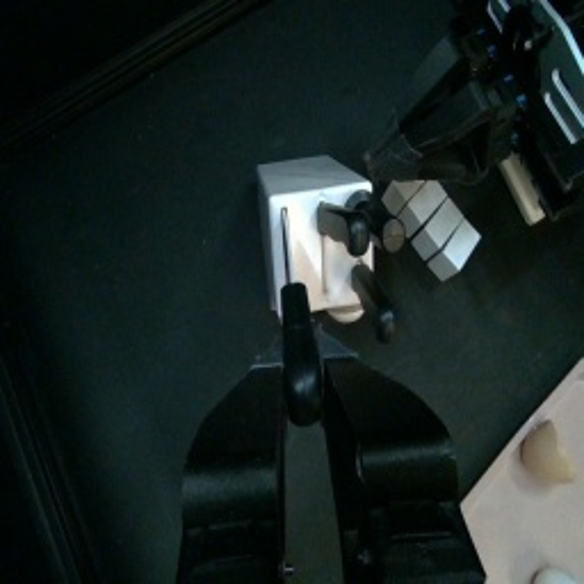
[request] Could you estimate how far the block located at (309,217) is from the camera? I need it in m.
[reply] 0.260 m.
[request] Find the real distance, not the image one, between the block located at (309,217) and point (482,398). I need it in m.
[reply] 0.230 m.
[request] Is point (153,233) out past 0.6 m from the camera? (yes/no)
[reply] No.
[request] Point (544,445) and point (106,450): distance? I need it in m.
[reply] 0.398 m.
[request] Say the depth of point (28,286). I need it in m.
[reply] 0.353 m.
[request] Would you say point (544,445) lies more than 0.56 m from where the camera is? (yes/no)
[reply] No.
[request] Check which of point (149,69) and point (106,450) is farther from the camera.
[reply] Point (149,69).
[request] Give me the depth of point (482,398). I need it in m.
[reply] 0.350 m.
